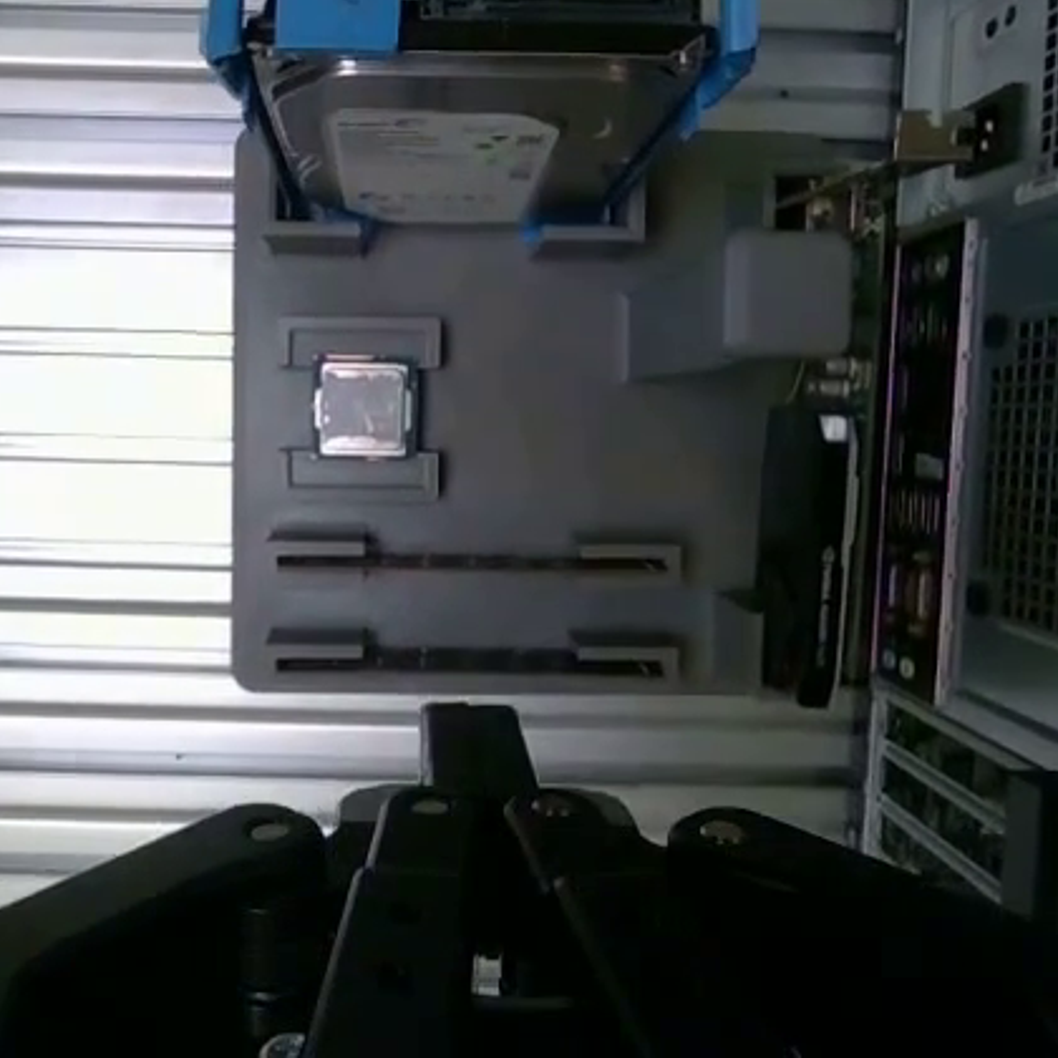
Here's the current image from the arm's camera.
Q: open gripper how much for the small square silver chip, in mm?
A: roughly 35 mm
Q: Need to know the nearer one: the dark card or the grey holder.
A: The dark card is closest.
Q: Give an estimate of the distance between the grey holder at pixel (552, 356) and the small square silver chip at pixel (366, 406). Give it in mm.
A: About 70 mm, straight-line.
